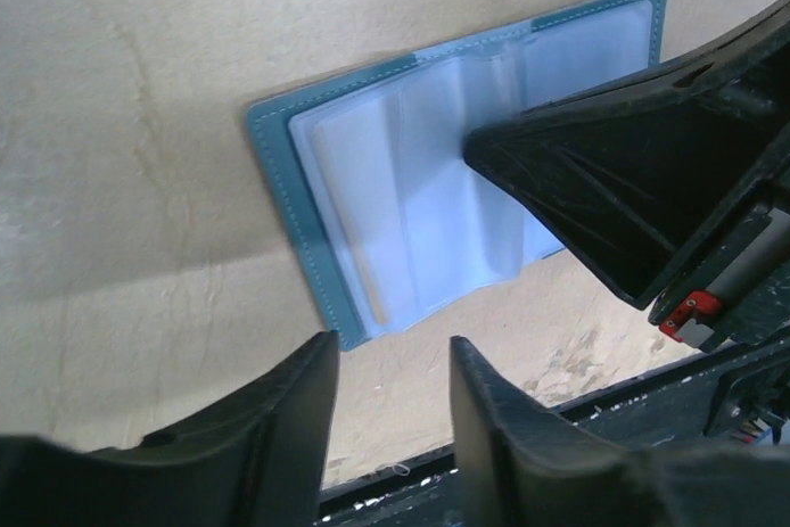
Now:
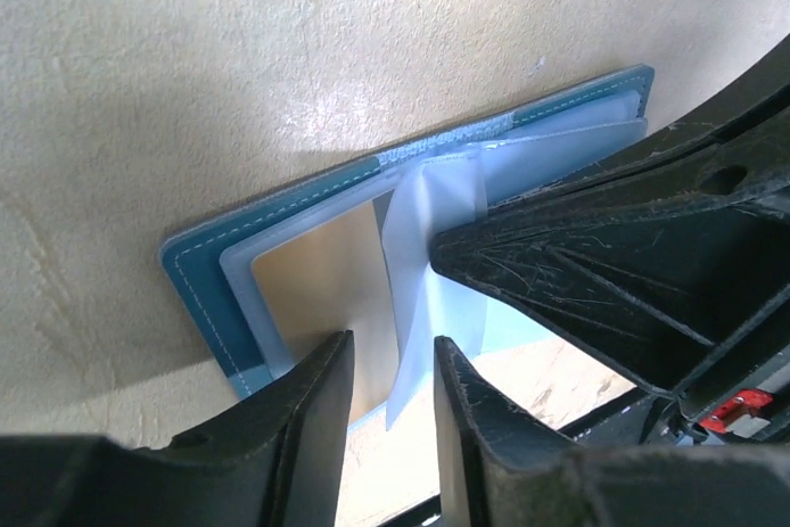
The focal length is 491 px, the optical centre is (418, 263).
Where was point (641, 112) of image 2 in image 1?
[658, 16]
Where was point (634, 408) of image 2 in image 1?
[696, 378]
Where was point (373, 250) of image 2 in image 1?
[404, 125]
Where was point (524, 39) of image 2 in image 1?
out of view
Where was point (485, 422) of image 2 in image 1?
on the gripper
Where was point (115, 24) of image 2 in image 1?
out of view
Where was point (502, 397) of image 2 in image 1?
on the gripper
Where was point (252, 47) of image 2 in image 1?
out of view
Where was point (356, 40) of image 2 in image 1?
out of view
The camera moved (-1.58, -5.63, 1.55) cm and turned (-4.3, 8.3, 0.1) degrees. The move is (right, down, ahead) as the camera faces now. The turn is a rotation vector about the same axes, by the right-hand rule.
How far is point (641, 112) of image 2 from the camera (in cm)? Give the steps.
Match in image 1: (658, 16)
Lens distortion: small
Corrected for the turn = (658, 16) rotated by (4.3, -8.3, -0.1) degrees = (582, -16)
Disparity in y = -16 - 112 = -128 px
Pixels from centre = -16 - 263 = -279 px
Depth = (focal length * move down - pixels from centre * move ahead) / disparity = (491 * (-5.63) - (-279) * 1.55) / (-128) = (-2764.33 - (-432.45)) / (-128) = -2331.88 / (-128) = 18.2 cm
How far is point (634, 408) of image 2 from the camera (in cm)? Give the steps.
Match in image 1: (696, 378)
Lens distortion: small
Corrected for the turn = (696, 378) rotated by (4.3, -8.3, -0.1) degrees = (606, 333)
Disparity in y = 333 - 408 = -75 px
Pixels from centre = 333 - 263 = 70 px
Depth = (focal length * move down - pixels from centre * move ahead) / disparity = (491 * (-5.63) - 70 * 1.55) / (-75) = (-2764.33 - 108.5) / (-75) = -2872.83 / (-75) = 38.3 cm
